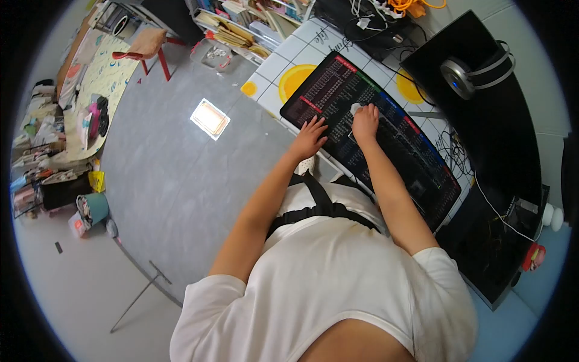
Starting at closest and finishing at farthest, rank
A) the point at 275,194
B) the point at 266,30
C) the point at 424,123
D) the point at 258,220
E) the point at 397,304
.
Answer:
1. the point at 397,304
2. the point at 258,220
3. the point at 275,194
4. the point at 424,123
5. the point at 266,30

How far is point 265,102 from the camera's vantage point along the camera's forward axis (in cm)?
53.5

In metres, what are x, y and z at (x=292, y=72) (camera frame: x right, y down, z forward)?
(-0.013, -0.341, 0.518)

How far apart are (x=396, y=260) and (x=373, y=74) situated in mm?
569

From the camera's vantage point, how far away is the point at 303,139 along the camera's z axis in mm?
484

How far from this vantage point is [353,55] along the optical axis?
0.51m

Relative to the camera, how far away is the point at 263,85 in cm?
52.7

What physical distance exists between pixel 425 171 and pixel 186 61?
1920mm

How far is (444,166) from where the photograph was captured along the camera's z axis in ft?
1.73

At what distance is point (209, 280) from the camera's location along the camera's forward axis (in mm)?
212

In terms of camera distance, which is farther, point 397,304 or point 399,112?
point 399,112

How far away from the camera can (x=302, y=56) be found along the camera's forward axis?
1.685 feet

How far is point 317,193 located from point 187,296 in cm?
31.4

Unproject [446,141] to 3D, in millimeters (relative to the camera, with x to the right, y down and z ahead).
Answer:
(551, -145, 510)

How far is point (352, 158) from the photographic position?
21.83 inches

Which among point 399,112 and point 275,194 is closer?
point 275,194

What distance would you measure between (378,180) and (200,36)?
1887 millimetres

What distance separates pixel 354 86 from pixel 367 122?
0.540 feet

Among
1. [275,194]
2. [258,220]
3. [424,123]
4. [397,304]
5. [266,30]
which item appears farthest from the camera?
[266,30]

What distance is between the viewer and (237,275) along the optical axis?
243 millimetres

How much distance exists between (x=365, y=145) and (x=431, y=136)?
1.079ft

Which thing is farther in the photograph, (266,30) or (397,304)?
(266,30)

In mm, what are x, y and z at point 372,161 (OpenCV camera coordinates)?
(167, -41, 389)
